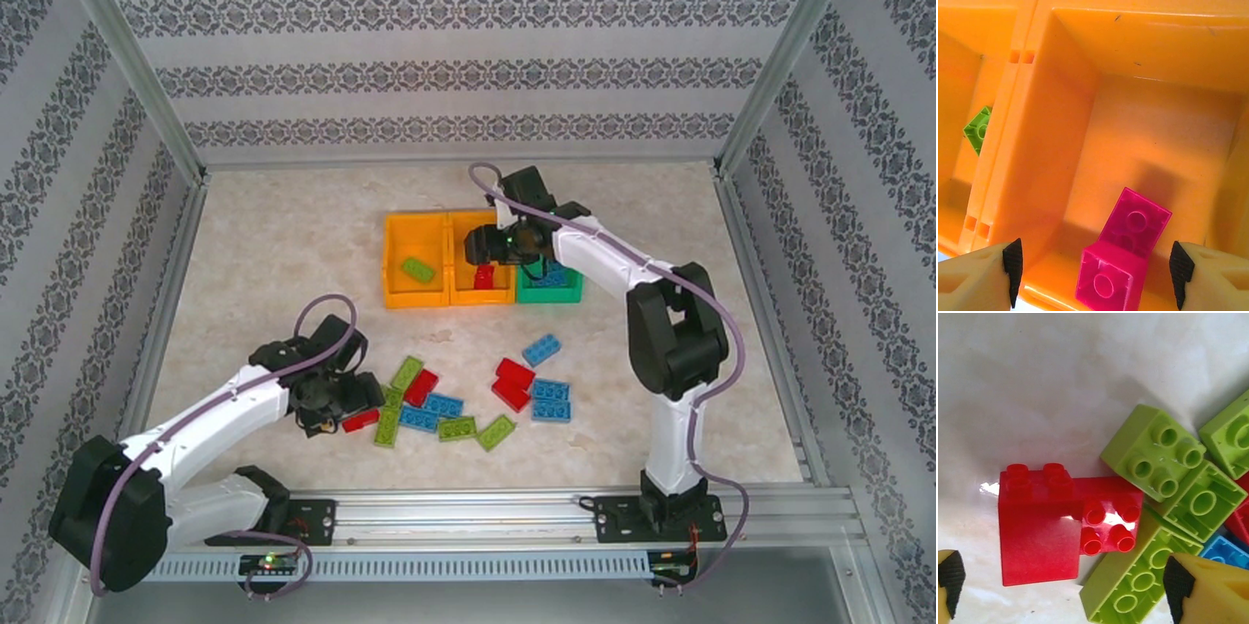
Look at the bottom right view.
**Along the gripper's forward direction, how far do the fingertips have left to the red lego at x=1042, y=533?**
0.4 in.

